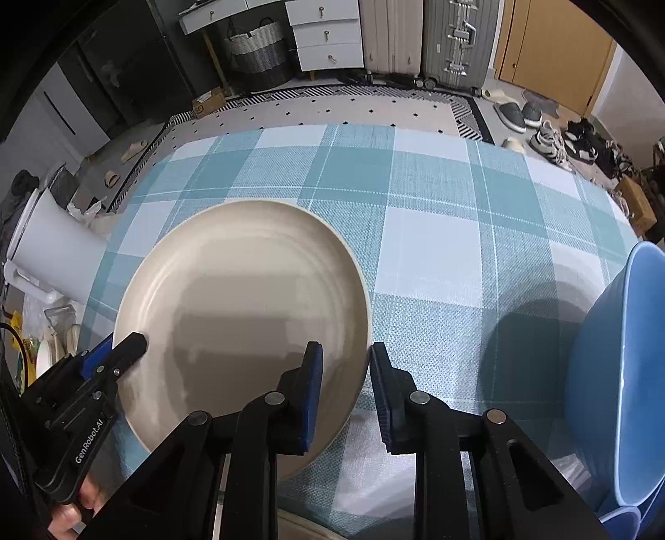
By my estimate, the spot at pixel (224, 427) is 0.066 meters from the camera.
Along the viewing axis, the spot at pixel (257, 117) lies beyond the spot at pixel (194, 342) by 0.956 meters.
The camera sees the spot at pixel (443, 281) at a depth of 0.175 meters.
